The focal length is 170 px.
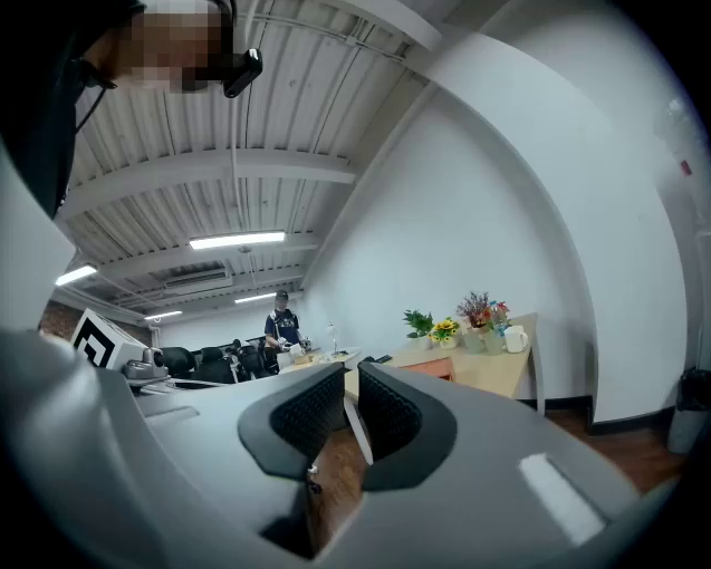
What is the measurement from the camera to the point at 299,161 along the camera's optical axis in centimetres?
150.3

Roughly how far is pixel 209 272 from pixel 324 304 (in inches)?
105.74

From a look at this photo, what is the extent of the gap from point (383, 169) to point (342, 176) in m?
0.506

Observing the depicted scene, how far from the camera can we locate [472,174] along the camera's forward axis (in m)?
0.914

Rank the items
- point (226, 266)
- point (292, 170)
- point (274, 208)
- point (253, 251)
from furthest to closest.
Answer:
point (226, 266) → point (253, 251) → point (274, 208) → point (292, 170)

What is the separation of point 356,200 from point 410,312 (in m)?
1.656

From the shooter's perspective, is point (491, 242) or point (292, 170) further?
point (292, 170)

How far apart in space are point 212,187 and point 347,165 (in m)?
1.672

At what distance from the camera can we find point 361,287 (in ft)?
7.815

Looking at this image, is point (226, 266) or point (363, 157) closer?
point (363, 157)

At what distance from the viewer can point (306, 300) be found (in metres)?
4.869

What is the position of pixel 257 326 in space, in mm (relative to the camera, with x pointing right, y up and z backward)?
(-2759, -1187, -4279)

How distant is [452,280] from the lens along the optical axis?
1.249 meters

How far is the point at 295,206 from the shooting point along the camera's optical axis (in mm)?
2388

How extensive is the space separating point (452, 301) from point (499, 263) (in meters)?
0.483

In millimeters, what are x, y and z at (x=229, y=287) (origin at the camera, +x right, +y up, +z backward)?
(-3148, -82, -3631)

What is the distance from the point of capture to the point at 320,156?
1.649m

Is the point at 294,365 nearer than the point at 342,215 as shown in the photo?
Yes

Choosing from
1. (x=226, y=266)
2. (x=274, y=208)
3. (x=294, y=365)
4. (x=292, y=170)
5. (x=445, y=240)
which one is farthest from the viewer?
(x=226, y=266)

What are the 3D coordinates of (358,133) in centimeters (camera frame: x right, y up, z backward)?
(3.7, 170.5, -150.5)

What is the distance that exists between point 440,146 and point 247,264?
4.109 meters

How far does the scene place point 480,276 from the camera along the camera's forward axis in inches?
41.28

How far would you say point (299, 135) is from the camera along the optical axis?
4.449 ft
